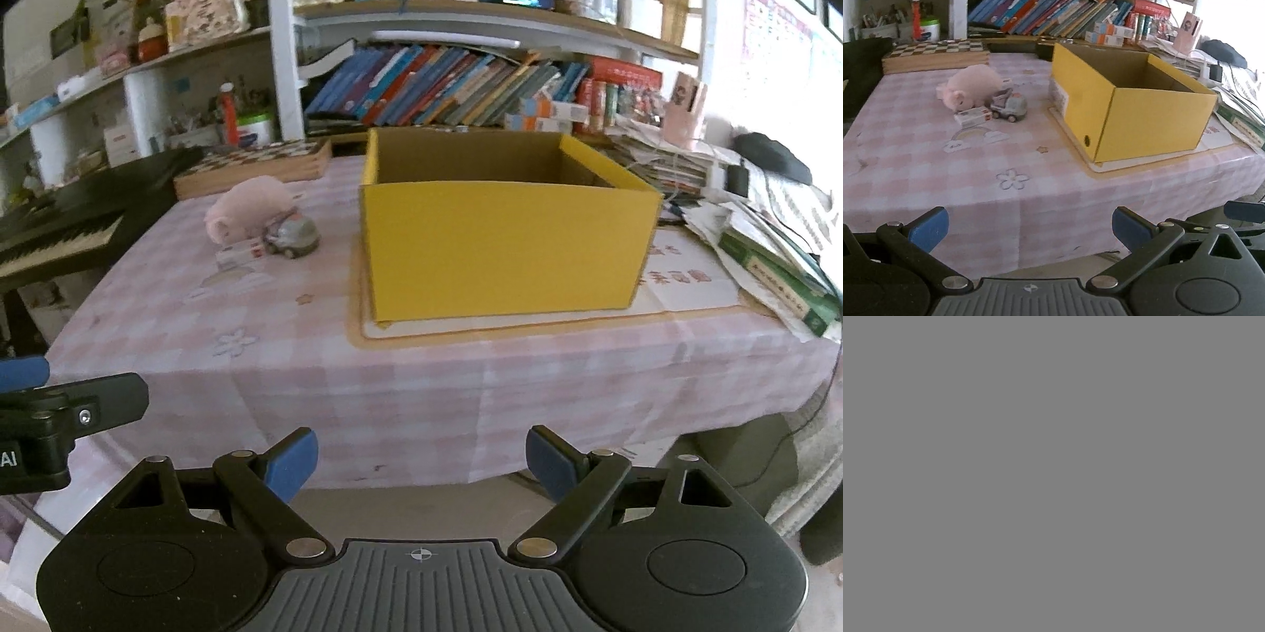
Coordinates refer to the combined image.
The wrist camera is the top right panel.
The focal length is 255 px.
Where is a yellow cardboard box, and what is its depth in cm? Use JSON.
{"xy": [1137, 113], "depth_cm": 31.5}
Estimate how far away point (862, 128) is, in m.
0.373
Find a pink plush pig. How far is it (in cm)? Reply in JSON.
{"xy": [973, 85], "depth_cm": 41.1}
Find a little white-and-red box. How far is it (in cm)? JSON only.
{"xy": [973, 115], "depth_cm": 40.4}
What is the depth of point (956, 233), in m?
0.301
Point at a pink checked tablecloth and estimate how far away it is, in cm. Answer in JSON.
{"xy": [977, 166], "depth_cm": 32.9}
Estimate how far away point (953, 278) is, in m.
0.061
